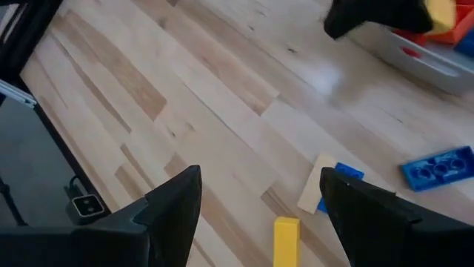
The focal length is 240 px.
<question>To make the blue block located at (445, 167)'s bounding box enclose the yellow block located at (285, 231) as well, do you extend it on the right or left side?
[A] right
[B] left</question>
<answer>B</answer>
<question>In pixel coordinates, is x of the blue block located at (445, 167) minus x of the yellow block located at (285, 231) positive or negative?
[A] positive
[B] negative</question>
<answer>A</answer>
